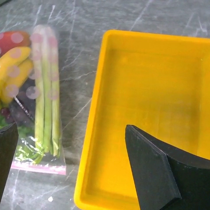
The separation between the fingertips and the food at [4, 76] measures 0.270 m.
